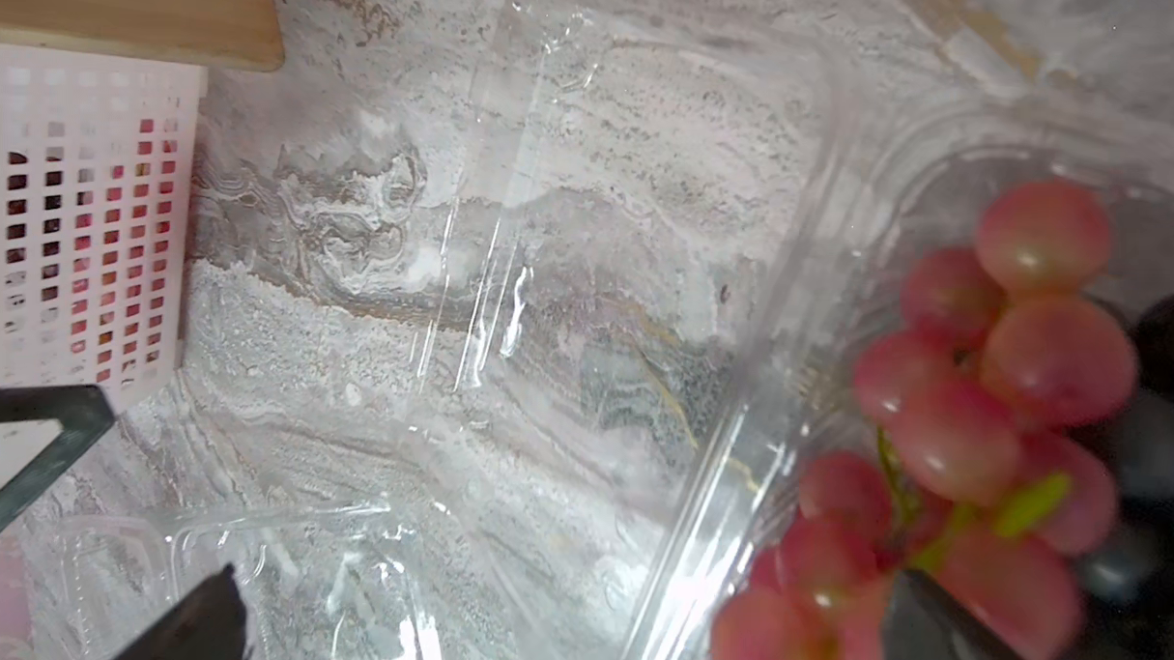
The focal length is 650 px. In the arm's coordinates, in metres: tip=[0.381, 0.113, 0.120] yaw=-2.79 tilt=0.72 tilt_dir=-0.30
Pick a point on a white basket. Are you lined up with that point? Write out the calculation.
White basket: at (52, 305)
Going straight down, the gripper lands at: (780, 414)
Error right in the picture ≈ -0.309 m
Error up in the picture ≈ 0.010 m
Picture right, in the arm's axes = (cos(yaw), sin(yaw)) = (cos(-2.79), sin(-2.79)) = (-0.939, -0.344)
Picture up, in the arm's axes = (-sin(yaw), cos(yaw)) = (0.344, -0.939)
Move = error right · picture right + error up · picture up = -0.309 · (-0.939, -0.344) + 0.010 · (0.344, -0.939) = (0.294, 0.097) m
Target = tip + move = (0.381, 0.113) + (0.294, 0.097) = (0.675, 0.210) m
Distance to move = √(0.294² + 0.097²) = 0.310 m
Lined up (within 0.02 m)? 0.310 ≥ 0.02, so no
